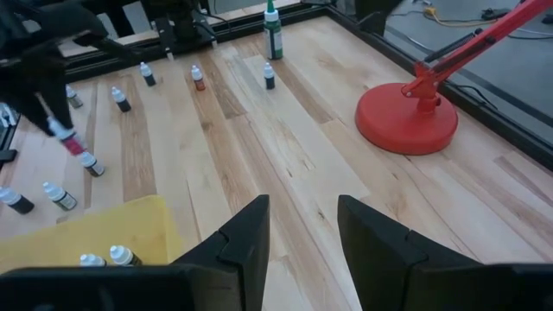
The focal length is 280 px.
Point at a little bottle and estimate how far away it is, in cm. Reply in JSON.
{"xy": [64, 199], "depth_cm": 37.3}
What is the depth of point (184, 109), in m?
0.518
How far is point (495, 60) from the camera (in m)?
2.129
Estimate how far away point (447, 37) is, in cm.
241.6
